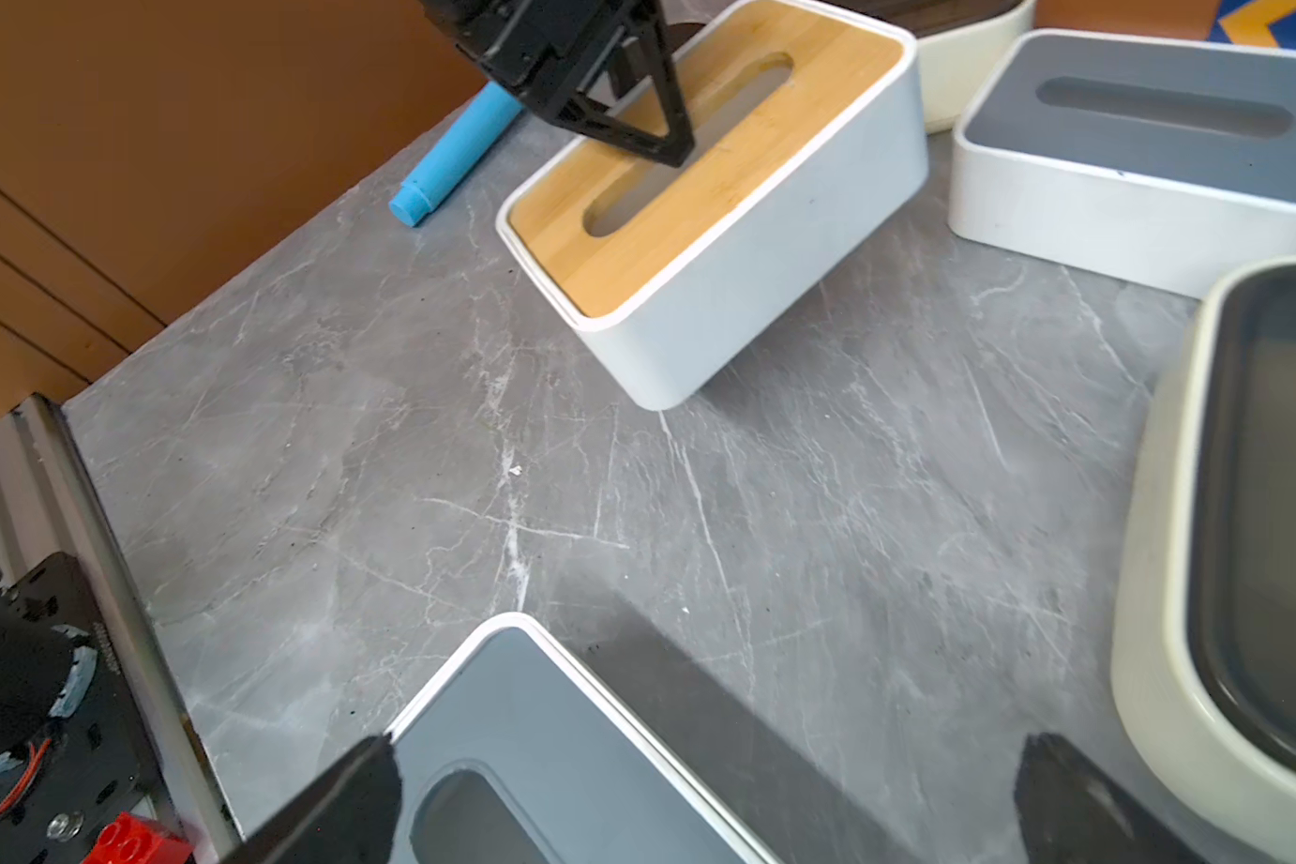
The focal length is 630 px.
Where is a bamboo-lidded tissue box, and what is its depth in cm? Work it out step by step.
Position in the image: (669, 262)
Edges: (567, 323), (905, 32)
Apparent size = sqrt((905 - 567)^2 + (323 - 32)^2) = 446 px
Actual size ≈ 18.3 cm
Distance = focal length * actual size / apparent size = 630 * 18.3 / 446 = 25.8 cm
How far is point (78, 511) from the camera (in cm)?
44.8
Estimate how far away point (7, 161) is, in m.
0.47
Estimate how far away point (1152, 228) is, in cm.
33.2
